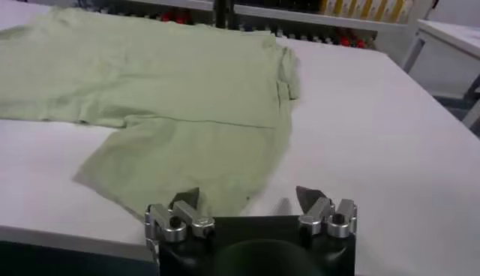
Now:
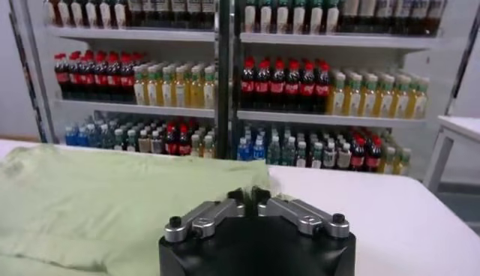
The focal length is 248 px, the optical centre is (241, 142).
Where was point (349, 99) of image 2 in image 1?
out of view
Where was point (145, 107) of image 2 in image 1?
out of view
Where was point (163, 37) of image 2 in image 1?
out of view
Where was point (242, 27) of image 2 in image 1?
out of view
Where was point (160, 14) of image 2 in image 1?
out of view
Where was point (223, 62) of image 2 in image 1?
out of view
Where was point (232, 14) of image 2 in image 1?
out of view
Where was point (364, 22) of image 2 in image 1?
out of view
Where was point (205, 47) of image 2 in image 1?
out of view
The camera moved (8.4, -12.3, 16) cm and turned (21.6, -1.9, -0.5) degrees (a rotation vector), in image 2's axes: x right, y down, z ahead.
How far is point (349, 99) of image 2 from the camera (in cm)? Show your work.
Match in image 1: out of view, so can't triangulate
Depth by eye ≈ 117.4 cm
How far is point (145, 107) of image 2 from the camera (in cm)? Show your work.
Match in image 1: out of view, so can't triangulate
Depth by eye ≈ 124.9 cm
